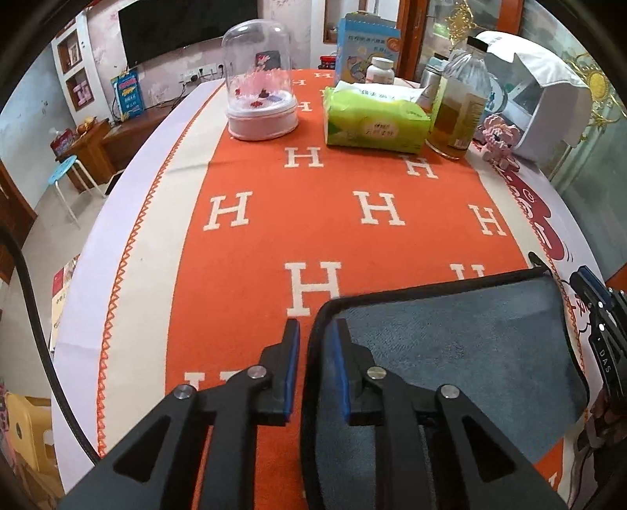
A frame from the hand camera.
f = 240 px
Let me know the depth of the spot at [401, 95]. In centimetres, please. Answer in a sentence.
In camera coordinates, the spot at [401, 95] has a depth of 25.9 centimetres.
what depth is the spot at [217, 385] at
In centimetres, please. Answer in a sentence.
In camera coordinates, the spot at [217, 385] has a depth of 14.4 centimetres.
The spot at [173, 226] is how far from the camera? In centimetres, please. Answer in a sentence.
The estimated depth of the spot at [173, 226] from the camera is 21.5 centimetres.
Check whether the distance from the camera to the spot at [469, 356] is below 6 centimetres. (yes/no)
no
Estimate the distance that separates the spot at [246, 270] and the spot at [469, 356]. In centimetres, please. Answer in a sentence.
The real-world distance between the spot at [246, 270] and the spot at [469, 356] is approximately 19.1 centimetres.
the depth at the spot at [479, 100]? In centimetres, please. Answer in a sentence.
The spot at [479, 100] sits 20.4 centimetres from the camera.
